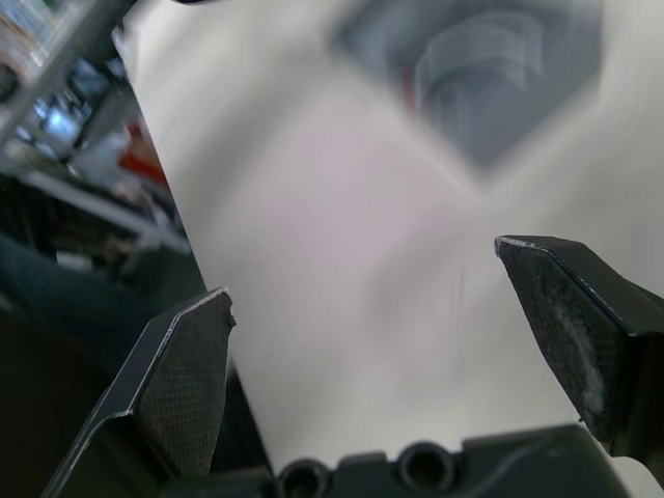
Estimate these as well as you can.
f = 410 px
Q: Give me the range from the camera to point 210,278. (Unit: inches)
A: 10.7 in
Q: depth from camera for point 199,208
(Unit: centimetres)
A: 31.0 cm
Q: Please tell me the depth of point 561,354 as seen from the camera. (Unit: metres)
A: 0.078 m
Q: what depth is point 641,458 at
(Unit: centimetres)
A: 6.4 cm
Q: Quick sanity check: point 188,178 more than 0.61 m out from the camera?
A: No
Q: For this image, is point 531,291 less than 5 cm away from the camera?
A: No
